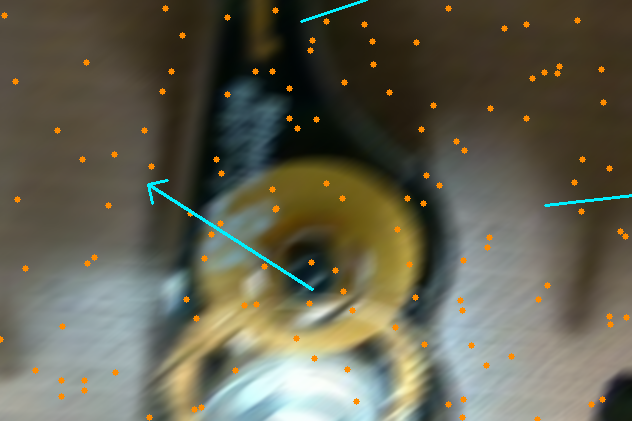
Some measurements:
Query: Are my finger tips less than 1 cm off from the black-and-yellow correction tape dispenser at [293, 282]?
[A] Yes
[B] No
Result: B
